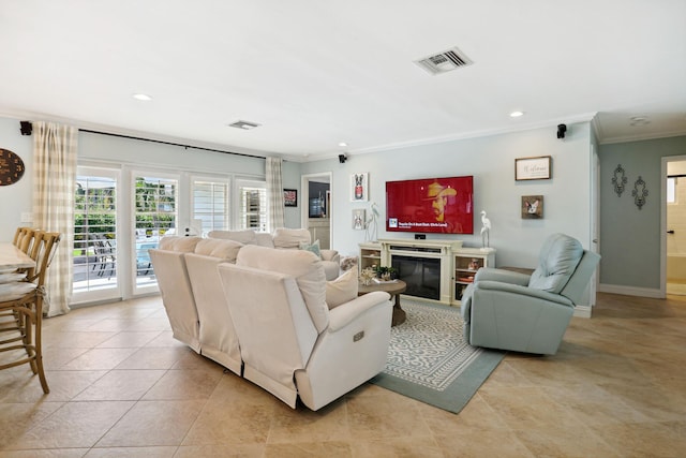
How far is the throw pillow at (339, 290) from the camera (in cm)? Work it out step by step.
Edge pixels: (357, 265), (329, 309)
Physical size ≈ 35.0 cm
Apparent size = √((357 − 329)² + (309 − 265)²) = 52 px
Focal length ≈ 350 px
Depth = focal length × physical size ÷ apparent size = 350 × 35.0 ÷ 52 = 235.6 cm
